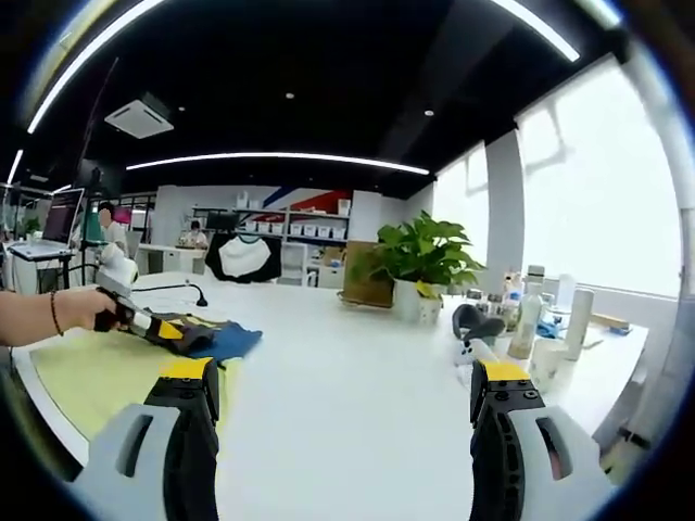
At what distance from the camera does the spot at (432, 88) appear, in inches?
71in
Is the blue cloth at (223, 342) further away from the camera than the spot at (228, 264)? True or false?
false
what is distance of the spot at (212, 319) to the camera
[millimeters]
500mm
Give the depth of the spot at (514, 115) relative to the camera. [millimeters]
1709mm
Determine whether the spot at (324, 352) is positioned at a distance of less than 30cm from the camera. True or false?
false
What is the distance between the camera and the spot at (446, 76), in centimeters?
155cm
